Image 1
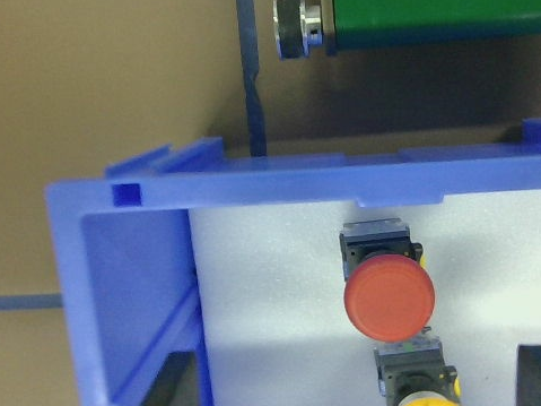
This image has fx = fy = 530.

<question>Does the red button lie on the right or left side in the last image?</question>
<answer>right</answer>
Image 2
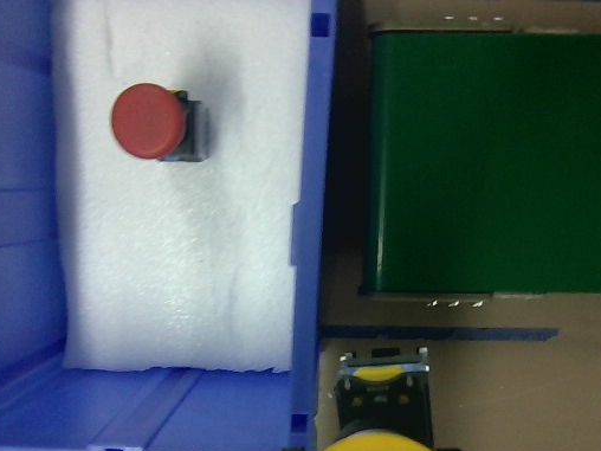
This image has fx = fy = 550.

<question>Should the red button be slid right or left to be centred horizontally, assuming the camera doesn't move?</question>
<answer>right</answer>
